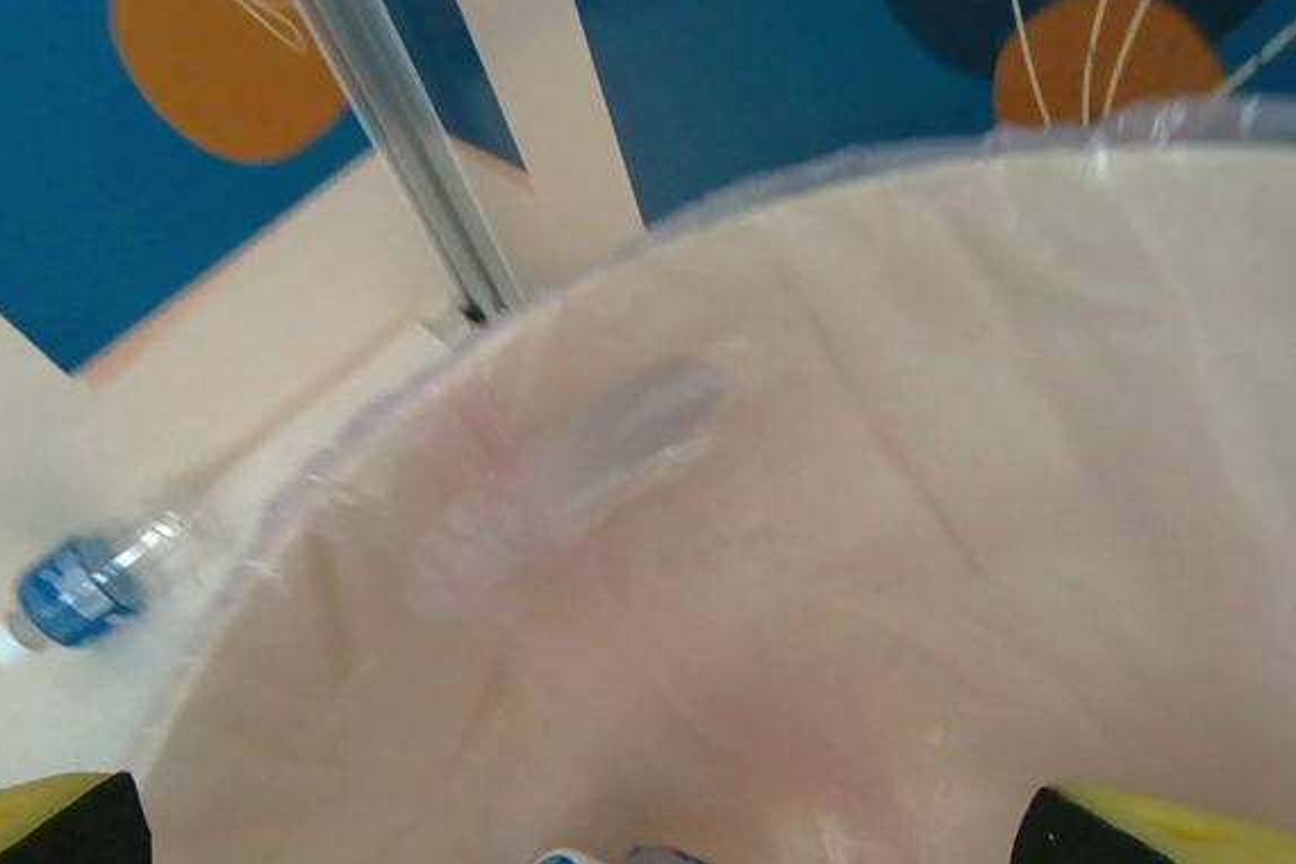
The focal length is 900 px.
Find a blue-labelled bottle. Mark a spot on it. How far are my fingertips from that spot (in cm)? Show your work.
Where the fingertips would meet: pixel (579, 821), depth ≈ 9.4 cm
Blue-labelled bottle: pixel (98, 580), depth ≈ 56.5 cm
Ahead = object depth - fingertip depth = 56.5 - 9.4 = 47.1 cm
Right of the fingertips ≈ -29.9 cm
Down from the fingertips ≈ 1.6 cm
Straight-line distance = √(ahead² + right² + down²) = √(47.1² + (-29.9)² + 1.6²) = 55.8 cm
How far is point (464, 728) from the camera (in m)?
0.215
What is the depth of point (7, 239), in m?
0.508
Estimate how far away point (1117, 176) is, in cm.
15.6
